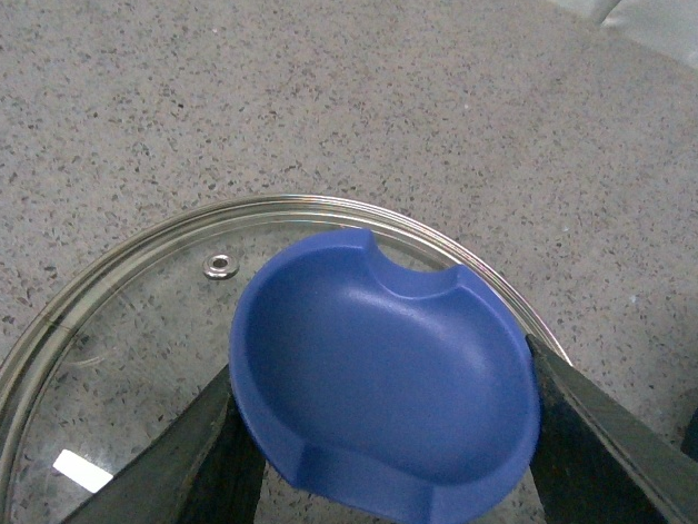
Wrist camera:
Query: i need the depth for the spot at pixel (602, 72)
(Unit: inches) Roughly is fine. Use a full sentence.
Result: The distance from the camera to the spot at pixel (602, 72) is 12 in.
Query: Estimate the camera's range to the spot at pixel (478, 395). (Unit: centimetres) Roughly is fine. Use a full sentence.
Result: The z-distance from the camera to the spot at pixel (478, 395) is 8 cm.
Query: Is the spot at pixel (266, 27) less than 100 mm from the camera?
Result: no
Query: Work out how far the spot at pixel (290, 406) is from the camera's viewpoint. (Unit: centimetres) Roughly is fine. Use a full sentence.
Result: The depth of the spot at pixel (290, 406) is 8 cm.
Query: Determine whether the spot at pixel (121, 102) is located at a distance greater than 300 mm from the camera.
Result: no
